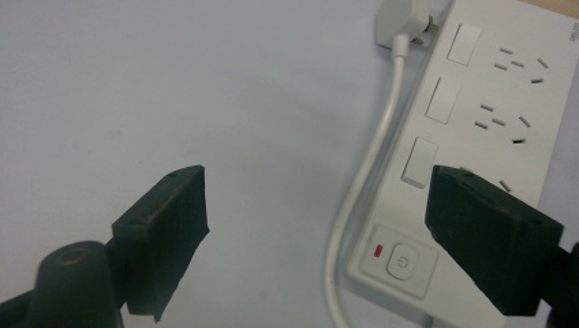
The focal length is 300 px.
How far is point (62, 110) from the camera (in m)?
0.219
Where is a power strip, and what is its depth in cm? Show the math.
Pixel: (479, 126)
Edge pixels: (397, 132), (542, 183)
Size in pixels = sqrt((542 - 397)^2 + (183 - 132)^2) = 154 px
Real size ≈ 8.7 cm
Depth = focal length * real size / size in pixels = 300 * 8.7 / 154 = 16.9 cm
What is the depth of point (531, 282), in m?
0.066
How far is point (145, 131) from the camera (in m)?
0.212
